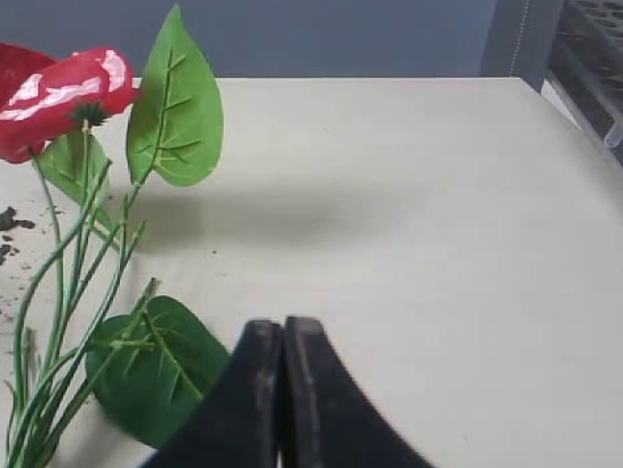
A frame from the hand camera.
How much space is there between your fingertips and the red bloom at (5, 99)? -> Roughly 36.7cm.
